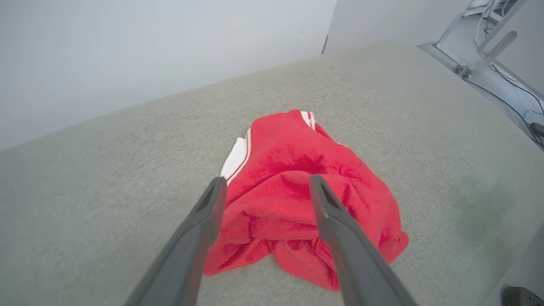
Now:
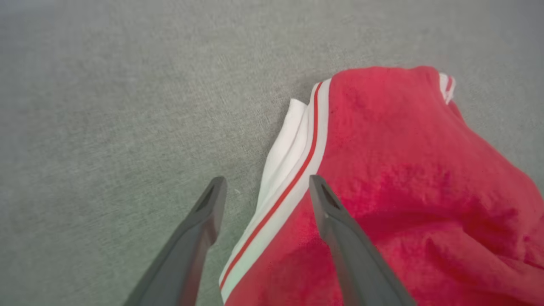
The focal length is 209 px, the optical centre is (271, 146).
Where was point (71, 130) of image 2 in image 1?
[125, 162]
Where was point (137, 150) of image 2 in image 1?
[156, 168]
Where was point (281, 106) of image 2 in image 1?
[233, 142]
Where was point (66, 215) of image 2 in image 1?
[116, 201]
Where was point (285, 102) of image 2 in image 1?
[235, 140]
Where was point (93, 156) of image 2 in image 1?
[134, 173]
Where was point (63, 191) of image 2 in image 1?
[117, 190]
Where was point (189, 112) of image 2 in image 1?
[184, 149]
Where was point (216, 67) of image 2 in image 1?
[200, 128]
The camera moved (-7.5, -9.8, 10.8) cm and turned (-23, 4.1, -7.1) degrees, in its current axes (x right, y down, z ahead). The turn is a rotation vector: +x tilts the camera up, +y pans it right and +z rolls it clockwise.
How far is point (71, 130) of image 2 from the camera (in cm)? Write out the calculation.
Same point in image 1: (125, 162)
Lens distortion: too large to triangulate
Depth by eye: about 13.5 cm
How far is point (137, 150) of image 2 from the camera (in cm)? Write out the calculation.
Same point in image 1: (156, 168)
Lens distortion: small
Without the rotation = (156, 168) rotated by (23, -4.1, 7.1) degrees = (132, 64)
Disparity in y = 64 - 150 = -86 px
Pixels from centre = 64 - 146 = -82 px
Depth = (focal length * move down - pixels from centre * move ahead) / disparity = (209 * (-9.8) - (-82) * 10.8) / (-86) = (-2048.2 - (-885.6)) / (-86) = -1162.6 / (-86) = 13.5 cm
